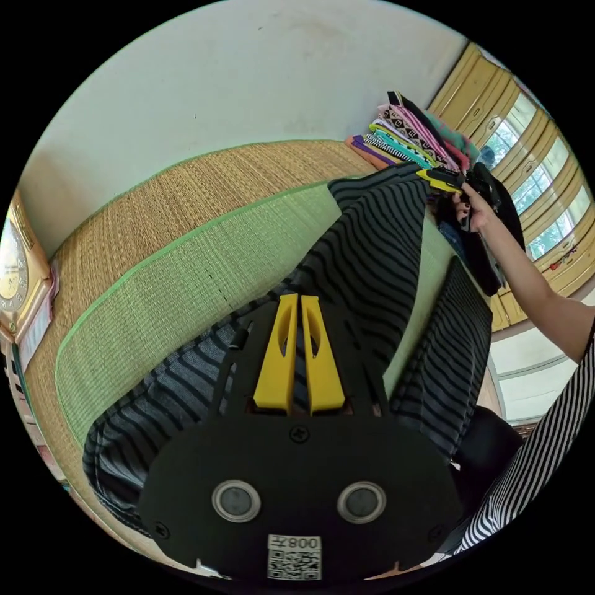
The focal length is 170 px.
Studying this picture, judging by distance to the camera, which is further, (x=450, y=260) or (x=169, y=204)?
(x=450, y=260)

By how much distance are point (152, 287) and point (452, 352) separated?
538 mm

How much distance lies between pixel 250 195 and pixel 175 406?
36.2 centimetres

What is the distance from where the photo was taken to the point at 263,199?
29.5cm

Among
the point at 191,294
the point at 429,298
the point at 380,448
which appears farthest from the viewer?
the point at 429,298

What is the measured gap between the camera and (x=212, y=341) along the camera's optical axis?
7.27 inches

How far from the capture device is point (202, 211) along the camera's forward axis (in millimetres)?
254

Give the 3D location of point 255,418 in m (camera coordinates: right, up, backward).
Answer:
(-0.016, -0.039, -0.051)

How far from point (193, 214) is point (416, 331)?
447 mm

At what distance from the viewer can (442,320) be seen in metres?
0.287

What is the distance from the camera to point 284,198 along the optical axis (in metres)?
0.310

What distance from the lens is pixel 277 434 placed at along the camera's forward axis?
4.7 cm

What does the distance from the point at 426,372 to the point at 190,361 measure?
353mm

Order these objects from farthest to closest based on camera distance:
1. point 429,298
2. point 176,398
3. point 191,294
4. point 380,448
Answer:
point 429,298, point 191,294, point 176,398, point 380,448

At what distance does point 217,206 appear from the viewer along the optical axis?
0.267 m

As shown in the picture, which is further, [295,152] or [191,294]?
[295,152]

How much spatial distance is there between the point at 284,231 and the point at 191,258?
0.512 ft

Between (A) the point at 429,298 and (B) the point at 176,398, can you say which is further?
(A) the point at 429,298

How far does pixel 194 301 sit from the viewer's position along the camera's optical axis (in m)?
0.208

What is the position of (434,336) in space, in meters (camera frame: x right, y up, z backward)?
(0.248, -0.062, -0.266)

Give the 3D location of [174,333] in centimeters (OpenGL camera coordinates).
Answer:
(-16.3, -3.8, -18.7)

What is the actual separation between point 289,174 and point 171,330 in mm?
397

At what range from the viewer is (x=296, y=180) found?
1.121 feet
